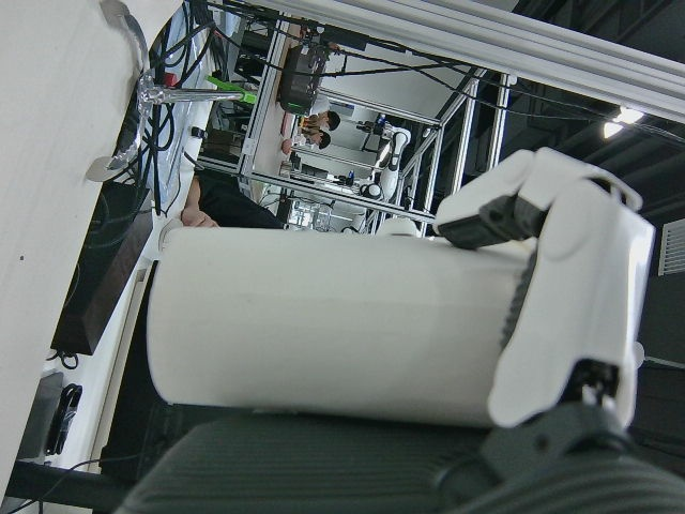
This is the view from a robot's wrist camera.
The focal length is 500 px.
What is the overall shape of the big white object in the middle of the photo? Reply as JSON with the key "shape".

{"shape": "cylinder"}

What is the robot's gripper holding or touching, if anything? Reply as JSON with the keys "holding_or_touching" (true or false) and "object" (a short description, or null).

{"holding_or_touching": true, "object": "smooth white cup-like object"}

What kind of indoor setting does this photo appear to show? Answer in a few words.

A robotics lab or workshop

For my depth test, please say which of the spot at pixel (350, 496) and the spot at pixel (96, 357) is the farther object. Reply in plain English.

Seen from the camera, of the spot at pixel (350, 496) and the spot at pixel (96, 357) the further one is the spot at pixel (96, 357).

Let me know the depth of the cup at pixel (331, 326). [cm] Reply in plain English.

In this image, the depth of the cup at pixel (331, 326) is roughly 10.9 cm.

